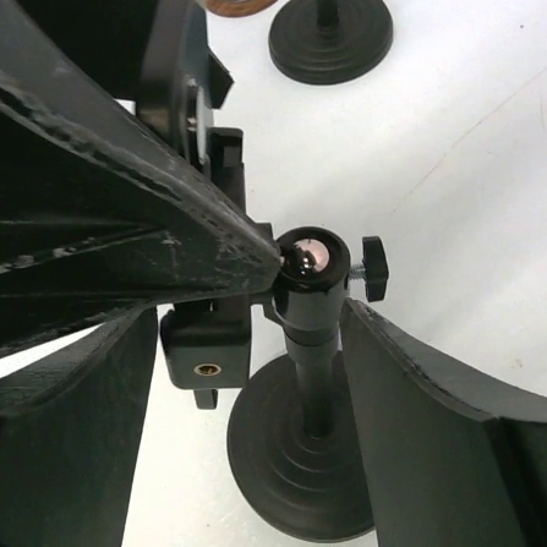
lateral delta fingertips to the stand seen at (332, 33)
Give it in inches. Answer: My estimate is 2.9 in right.
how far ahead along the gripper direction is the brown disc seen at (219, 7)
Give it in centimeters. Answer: Around 42.1 cm forward.
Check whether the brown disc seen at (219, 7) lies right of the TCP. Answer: no
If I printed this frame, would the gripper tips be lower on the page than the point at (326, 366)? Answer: No.
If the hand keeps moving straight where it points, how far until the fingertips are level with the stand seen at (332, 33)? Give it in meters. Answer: Approx. 0.338 m.
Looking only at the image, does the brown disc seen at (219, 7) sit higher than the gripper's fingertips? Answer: Yes.
